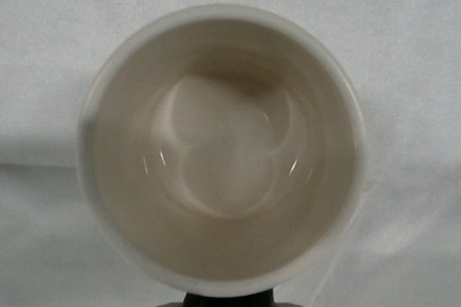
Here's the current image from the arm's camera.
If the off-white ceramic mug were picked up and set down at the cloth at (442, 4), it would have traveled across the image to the right.
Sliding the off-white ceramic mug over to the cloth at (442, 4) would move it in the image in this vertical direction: up.
